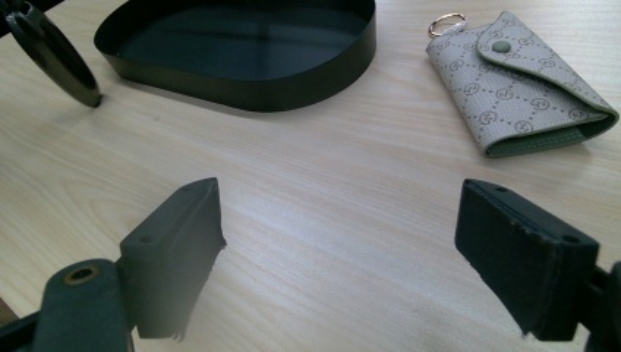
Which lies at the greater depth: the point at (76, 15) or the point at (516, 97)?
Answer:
The point at (76, 15).
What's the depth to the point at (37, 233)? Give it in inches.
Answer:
8.3 inches.
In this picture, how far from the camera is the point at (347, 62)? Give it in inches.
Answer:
8.9 inches.
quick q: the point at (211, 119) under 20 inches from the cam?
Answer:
Yes.
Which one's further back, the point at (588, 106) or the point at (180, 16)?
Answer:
The point at (180, 16).
